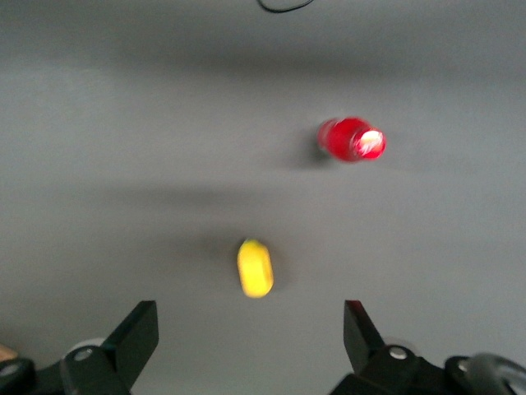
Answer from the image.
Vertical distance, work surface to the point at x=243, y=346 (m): 0.000
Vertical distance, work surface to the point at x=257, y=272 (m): 0.048
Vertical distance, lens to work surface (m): 0.466
